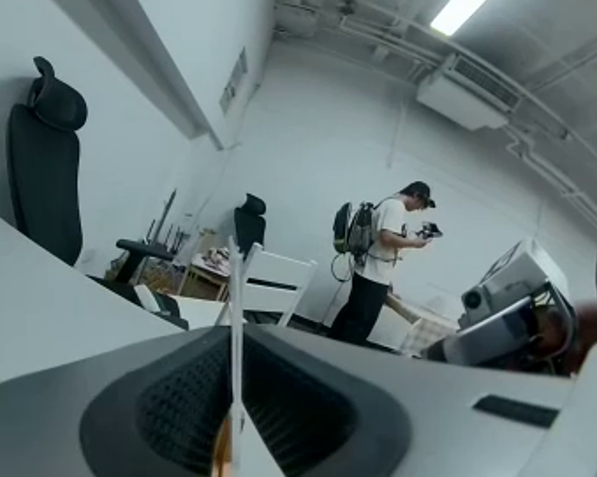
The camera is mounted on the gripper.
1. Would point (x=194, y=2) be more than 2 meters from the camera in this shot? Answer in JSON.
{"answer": false}
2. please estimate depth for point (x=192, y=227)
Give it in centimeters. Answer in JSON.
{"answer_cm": 252.7}
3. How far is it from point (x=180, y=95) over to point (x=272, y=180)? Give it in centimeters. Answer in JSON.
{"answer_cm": 140.5}
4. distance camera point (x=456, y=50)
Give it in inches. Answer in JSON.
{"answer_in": 82.6}
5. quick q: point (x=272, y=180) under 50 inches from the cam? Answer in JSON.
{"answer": false}
